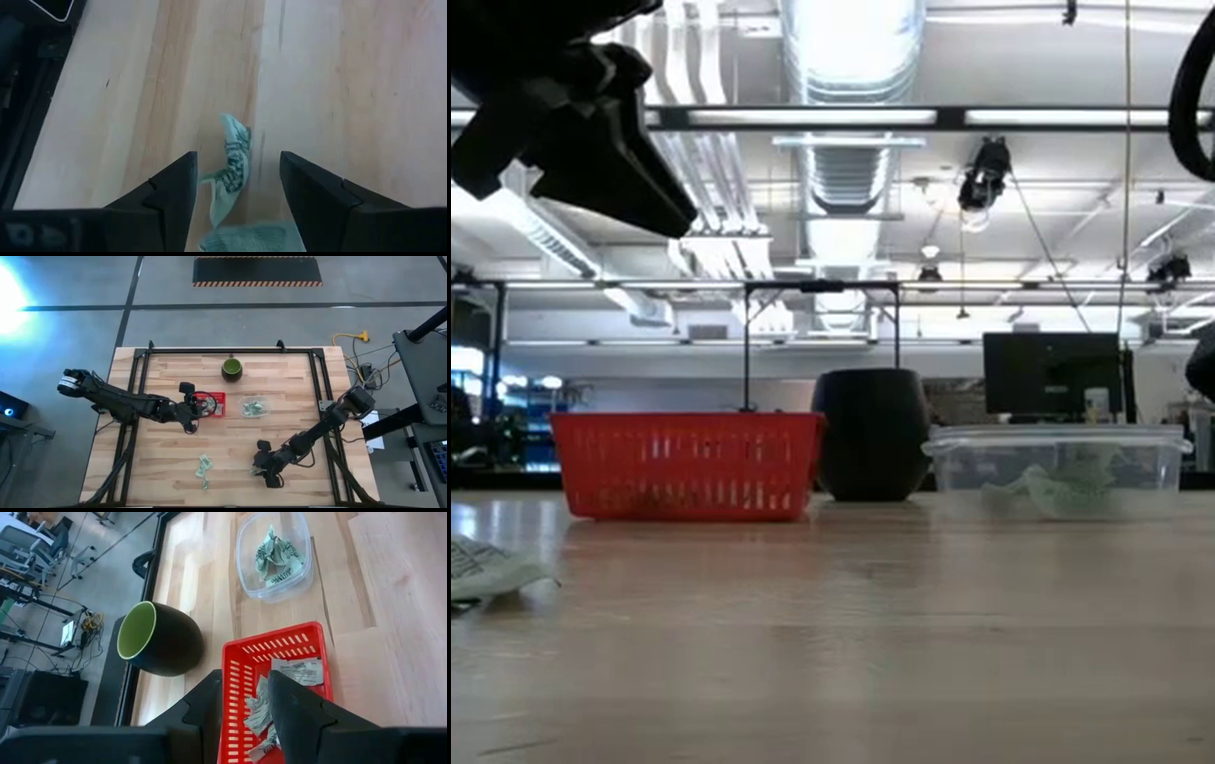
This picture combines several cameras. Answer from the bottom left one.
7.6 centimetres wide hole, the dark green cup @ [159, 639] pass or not no
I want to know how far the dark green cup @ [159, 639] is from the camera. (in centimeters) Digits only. 28.7
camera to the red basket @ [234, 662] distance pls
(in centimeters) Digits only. 26.9
